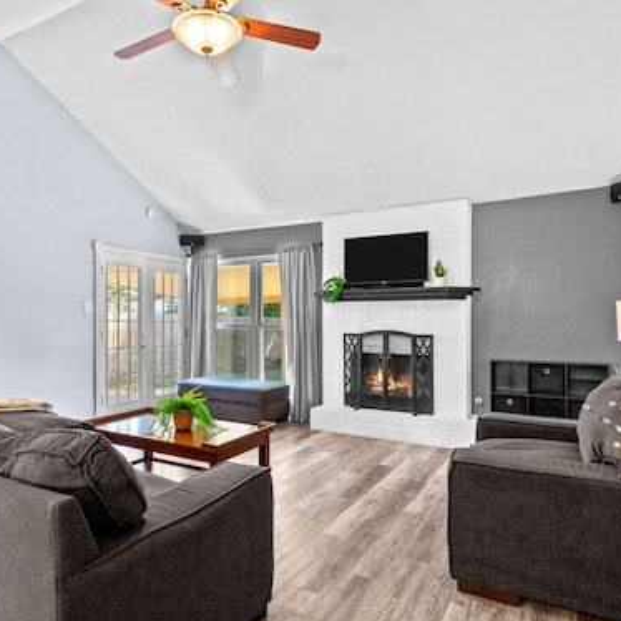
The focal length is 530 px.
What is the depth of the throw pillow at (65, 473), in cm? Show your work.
Opposite edges: (16, 444), (143, 522)
Physical size: about 39.0 cm
Size in pixels = sqrt((143 - 16)^2 + (522 - 444)^2) = 149 px
Depth = focal length * physical size / size in pixels = 530 * 39.0 / 149 = 138.7 cm
